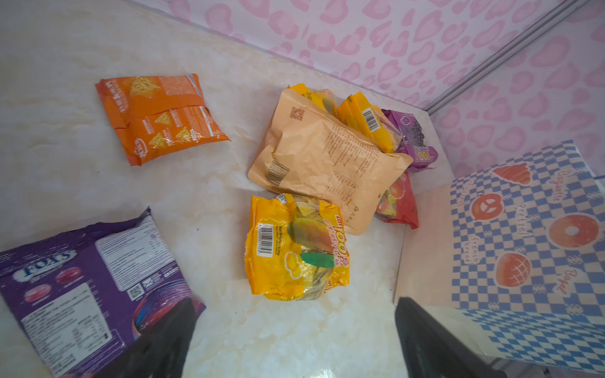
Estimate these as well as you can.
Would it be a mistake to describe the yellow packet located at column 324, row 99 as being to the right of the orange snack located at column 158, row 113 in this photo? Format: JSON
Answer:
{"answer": "no"}
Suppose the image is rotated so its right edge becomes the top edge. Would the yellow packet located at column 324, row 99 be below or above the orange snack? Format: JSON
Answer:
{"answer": "above"}
